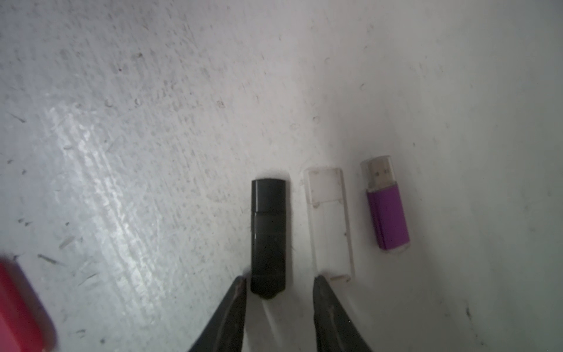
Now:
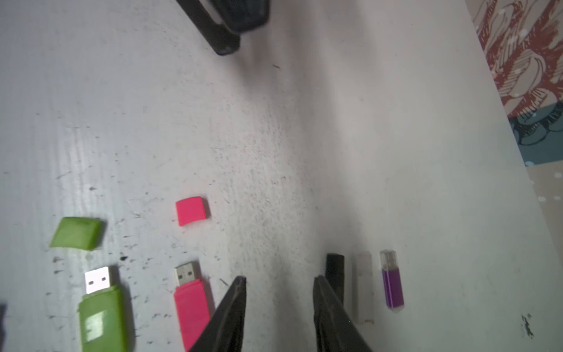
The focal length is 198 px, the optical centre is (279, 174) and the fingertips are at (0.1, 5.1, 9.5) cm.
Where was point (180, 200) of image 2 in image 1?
out of view
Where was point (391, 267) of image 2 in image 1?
[381, 184]
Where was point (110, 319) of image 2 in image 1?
out of view
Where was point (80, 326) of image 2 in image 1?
out of view
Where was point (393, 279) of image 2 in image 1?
[387, 203]
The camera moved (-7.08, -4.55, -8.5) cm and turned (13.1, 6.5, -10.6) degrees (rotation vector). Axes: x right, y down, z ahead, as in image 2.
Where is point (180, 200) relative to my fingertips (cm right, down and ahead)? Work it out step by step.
Match in image 1: out of view, so can't triangulate
Depth ≈ 14.3 cm
Right of the camera = (x − centre x) × depth ÷ focal length = (180 − 279) × 14.3 ÷ 198 = -7.2 cm
Down from the camera = (y − centre y) × depth ÷ focal length = (200 − 174) × 14.3 ÷ 198 = 1.9 cm
Offset = (right, down, depth) − fingertips = (-7.2, 1.9, 14.3) − (0.1, 5.1, 9.5) = (-7.3, -3.2, 4.8) cm
Between the fingers? no
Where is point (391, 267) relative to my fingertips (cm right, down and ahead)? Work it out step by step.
Match in image 1: (381, 184)
Lens distortion: small
Without the rotation = (381, 184) rotated by (-13.1, -6.5, 10.6) degrees = (351, 246)
Disparity in x = 351 − 391 = -40 px
Pixels from centre = 351 − 279 = 72 px
Depth = (focal length × move right − pixels from centre × move ahead) ÷ disparity = (198 × (-7.08) − 72 × (-8.5)) ÷ (-40) = (-1401.84 − (-612)) ÷ (-40) = -789.84 ÷ (-40) = 19.7 cm
Right of the camera ≈ 11.1 cm
Down from the camera ≈ 8.6 cm
Offset = (right, down, depth) − fingertips = (11.1, 8.6, 19.7) − (0.1, 5.1, 9.5) = (11.0, 3.5, 10.2) cm
Between the fingers? no
